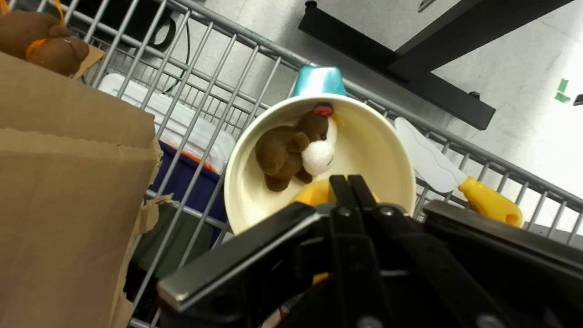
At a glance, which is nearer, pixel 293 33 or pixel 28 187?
pixel 28 187

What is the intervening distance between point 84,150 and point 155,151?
0.086m

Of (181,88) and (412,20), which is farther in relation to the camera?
(412,20)

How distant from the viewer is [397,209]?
13.0 centimetres

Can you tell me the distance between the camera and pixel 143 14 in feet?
2.742

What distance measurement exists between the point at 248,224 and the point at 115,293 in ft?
0.391

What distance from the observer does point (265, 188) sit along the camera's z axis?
25.9cm

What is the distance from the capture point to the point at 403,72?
34.99 inches

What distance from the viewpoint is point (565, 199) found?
0.294 meters

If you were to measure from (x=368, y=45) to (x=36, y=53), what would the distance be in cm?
82.8

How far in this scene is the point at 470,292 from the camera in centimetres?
7.9

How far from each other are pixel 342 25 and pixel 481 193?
0.754 metres

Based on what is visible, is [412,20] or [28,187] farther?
[412,20]

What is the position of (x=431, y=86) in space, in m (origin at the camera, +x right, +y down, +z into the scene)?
(0.393, -0.217, 0.938)

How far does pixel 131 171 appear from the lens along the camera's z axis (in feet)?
0.750

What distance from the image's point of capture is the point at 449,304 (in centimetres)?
7.8

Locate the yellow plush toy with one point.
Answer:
(314, 193)

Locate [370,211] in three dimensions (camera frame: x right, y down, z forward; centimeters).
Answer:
(3.2, 1.9, 13.5)
